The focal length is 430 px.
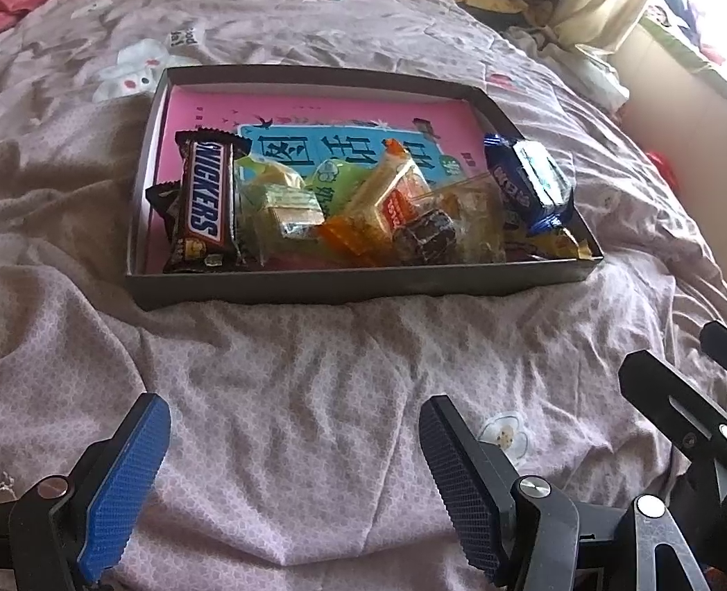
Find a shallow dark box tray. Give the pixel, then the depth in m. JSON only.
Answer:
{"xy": [363, 289], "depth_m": 0.221}

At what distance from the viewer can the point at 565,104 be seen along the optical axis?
0.543m

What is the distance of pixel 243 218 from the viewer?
0.678ft

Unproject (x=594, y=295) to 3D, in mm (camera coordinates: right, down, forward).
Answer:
(171, 0, 283)

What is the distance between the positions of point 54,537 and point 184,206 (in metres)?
0.167

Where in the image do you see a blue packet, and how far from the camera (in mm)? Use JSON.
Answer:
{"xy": [530, 178], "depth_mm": 239}

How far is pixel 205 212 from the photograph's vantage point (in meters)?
0.190

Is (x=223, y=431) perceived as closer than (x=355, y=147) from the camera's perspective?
Yes

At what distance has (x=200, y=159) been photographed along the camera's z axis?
0.193 m

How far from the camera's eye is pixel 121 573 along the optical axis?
11.1 centimetres

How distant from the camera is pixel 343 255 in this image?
8.71 inches

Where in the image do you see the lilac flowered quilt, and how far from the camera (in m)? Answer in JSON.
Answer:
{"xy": [30, 300], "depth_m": 0.153}

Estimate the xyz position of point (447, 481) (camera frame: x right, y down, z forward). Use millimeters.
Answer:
(21, 44, 95)

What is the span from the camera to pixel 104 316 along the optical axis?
170 millimetres

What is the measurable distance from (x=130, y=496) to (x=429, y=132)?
35.6 centimetres

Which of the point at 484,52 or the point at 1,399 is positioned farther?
the point at 484,52

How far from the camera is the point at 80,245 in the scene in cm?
20.8

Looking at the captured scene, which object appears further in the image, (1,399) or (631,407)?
(631,407)

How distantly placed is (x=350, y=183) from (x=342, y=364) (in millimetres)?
111

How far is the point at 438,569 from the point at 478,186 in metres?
0.213
